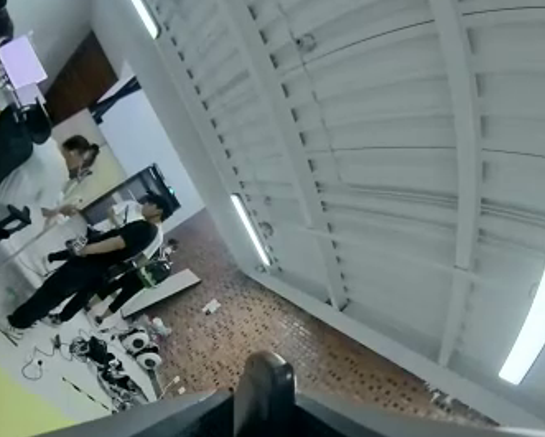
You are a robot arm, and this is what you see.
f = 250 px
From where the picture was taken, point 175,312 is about 418.0 centimeters away.
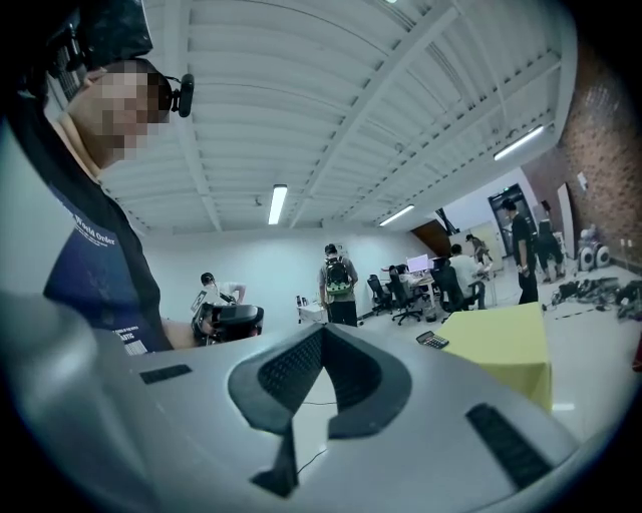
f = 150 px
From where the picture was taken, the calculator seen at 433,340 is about 62.3 centimeters away.
